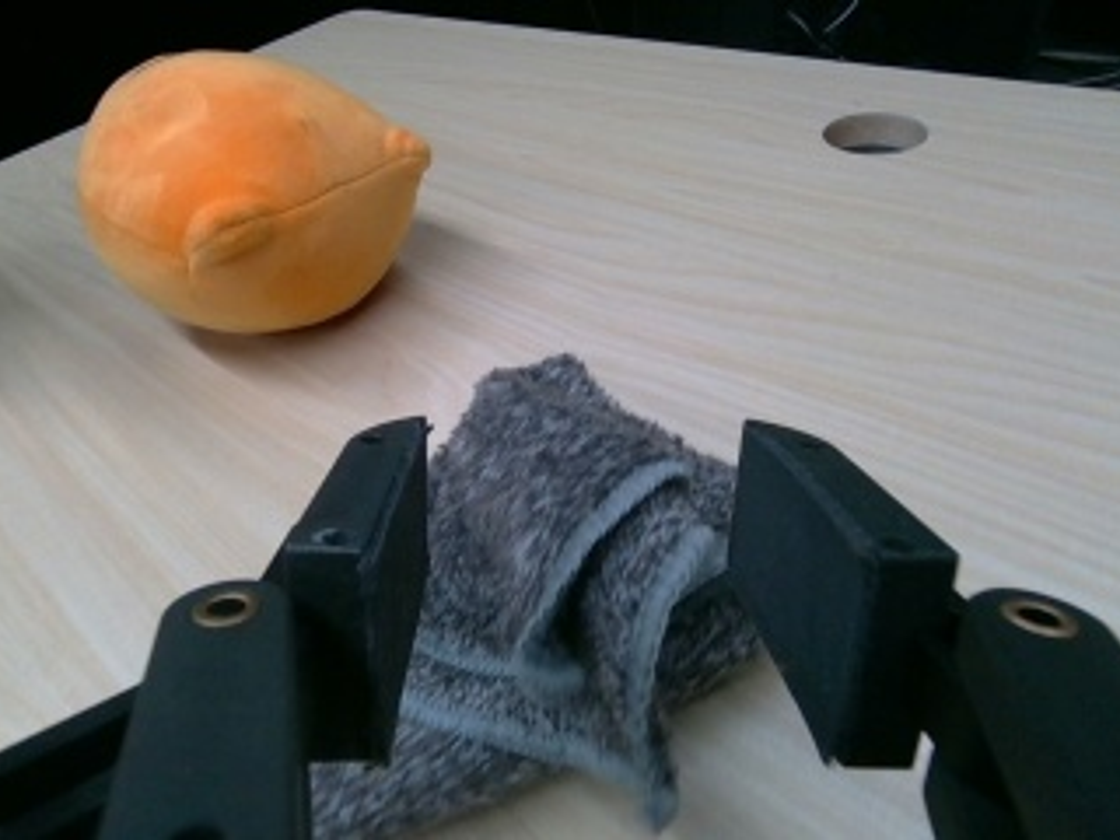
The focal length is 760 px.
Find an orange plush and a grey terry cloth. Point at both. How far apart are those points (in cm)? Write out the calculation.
Orange plush: at (253, 176), depth: about 27.0 cm
Grey terry cloth: at (575, 638), depth: about 14.7 cm
Difference in the image plane: about 16.5 cm
Depth difference = 27.0 - 14.7 = 12.3 cm
Distance = sqrt(difference in the image plane^2 + depth difference^2) = sqrt(16.5^2 + 12.3^2) = 20.6 cm
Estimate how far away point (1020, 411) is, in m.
0.241
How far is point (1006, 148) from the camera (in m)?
0.358
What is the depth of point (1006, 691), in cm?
5.9
